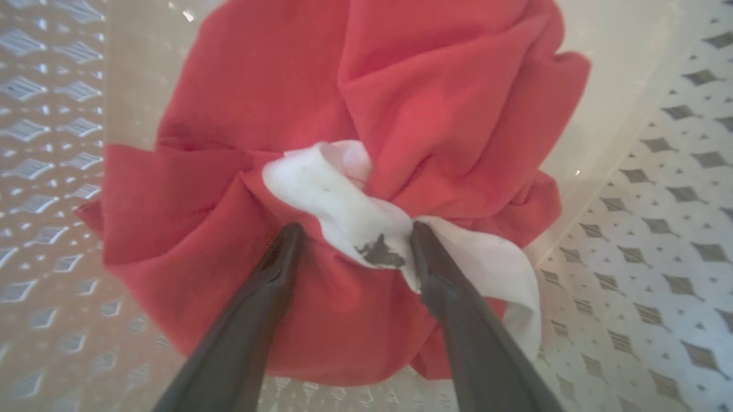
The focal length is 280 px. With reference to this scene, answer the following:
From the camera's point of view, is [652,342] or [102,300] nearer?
[652,342]

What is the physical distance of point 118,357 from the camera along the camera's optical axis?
0.102m

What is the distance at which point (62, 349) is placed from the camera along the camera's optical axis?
0.290 ft

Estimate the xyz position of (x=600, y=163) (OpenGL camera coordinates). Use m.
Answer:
(0.097, 0.014, -0.112)

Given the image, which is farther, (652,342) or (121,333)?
(121,333)

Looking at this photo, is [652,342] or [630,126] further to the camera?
[630,126]

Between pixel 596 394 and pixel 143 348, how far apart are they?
0.561 ft

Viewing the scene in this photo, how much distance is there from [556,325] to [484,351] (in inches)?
3.00

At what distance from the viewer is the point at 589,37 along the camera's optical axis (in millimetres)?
100

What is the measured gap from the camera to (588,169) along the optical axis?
0.375 ft

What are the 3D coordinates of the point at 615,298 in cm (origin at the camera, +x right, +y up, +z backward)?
(9.1, -3.7, -9.7)

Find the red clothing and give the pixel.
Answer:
(367, 115)

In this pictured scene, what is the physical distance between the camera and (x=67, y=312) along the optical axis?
0.093 metres

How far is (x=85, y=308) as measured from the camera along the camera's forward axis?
0.324 ft

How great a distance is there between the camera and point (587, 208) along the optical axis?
0.116 m

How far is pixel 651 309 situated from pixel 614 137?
6.5 cm

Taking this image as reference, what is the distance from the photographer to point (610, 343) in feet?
0.309

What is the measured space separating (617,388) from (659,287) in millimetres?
37
